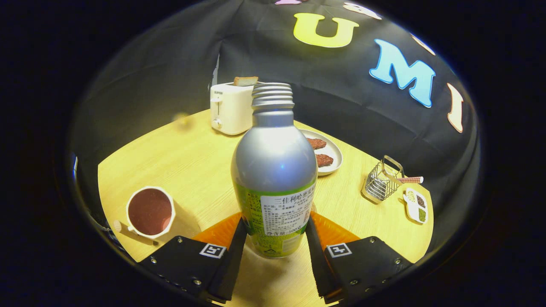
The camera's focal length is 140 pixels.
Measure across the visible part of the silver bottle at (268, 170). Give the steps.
Actual span ≈ 5.6 cm
Opposite edges: (232, 179), (315, 159)
Span in pixels = √((315 - 232)² + (179 - 159)²) = 85 px
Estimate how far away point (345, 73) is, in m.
0.42
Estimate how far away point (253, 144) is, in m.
0.08
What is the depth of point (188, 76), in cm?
58.5
